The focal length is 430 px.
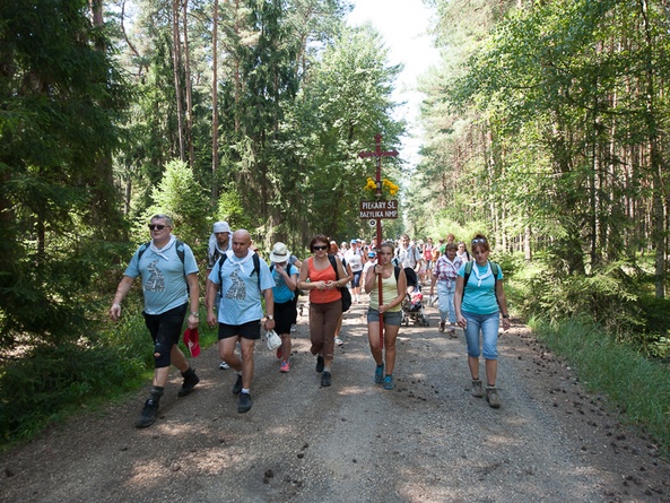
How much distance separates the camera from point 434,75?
2592cm

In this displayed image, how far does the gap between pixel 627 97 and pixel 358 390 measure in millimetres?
9269

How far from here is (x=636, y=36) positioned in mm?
10343

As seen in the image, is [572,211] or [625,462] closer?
[625,462]

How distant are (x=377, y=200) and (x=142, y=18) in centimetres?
2219

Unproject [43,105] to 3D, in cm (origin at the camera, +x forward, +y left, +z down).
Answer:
(521, 357, -178)

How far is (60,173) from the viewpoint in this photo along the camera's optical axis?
6.40 m

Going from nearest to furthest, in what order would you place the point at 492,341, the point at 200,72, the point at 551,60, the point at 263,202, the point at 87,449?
the point at 87,449
the point at 492,341
the point at 551,60
the point at 263,202
the point at 200,72

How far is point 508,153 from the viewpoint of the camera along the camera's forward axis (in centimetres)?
1388

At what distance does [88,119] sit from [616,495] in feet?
24.9

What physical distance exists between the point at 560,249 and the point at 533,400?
609 cm

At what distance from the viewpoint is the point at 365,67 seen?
84.3 feet

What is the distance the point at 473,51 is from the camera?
15.3m

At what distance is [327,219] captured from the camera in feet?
90.8

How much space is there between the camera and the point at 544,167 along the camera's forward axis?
449 inches

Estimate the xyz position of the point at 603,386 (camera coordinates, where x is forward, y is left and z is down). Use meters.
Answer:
(6.01, -3.68, 1.84)

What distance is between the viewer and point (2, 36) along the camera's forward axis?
5236 mm

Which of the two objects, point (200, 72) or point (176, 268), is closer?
point (176, 268)

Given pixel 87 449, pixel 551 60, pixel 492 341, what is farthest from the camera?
pixel 551 60

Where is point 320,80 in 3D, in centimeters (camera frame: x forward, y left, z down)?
(2625, 91, -1037)

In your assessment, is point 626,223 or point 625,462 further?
point 626,223

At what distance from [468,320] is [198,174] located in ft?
75.1

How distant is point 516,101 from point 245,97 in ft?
50.0
